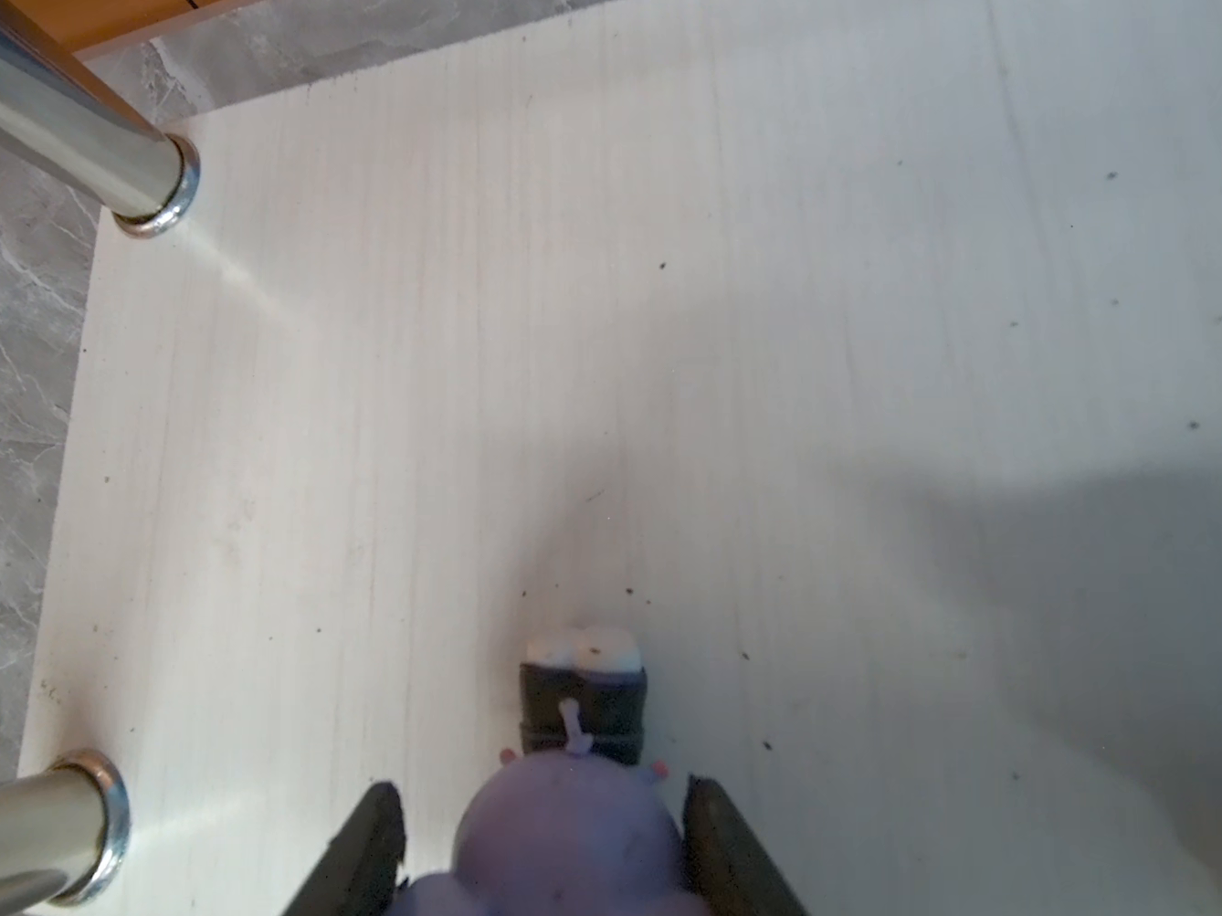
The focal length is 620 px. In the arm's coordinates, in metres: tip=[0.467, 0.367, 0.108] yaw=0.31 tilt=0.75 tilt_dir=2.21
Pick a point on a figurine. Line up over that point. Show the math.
Figurine: pixel (574, 869)
Going straight down, the gripper lands at: (536, 812)
Offset right in the picture ≈ 0.009 m
Offset up in the picture ≈ -0.003 m
Picture right, in the arm's axes = (cos(yaw), sin(yaw)) = (cos(0.31), sin(0.31)) = (0.952, 0.305)
Picture up, in the arm's axes = (-sin(yaw), cos(yaw)) = (-0.305, 0.952)
Move = offset right × picture right + offset up × picture up = 0.009 × (0.952, 0.305) + (-0.003) × (-0.305, 0.952) = (0.009, 0.000) m
New position = tip + move = (0.467, 0.367) + (0.009, 0.000) = (0.476, 0.367) m
Distance to move = √(0.009² + 0.000²) = 0.009 m
Lined up before the move (within 0.02 m)? 0.009 < 0.02, so yes
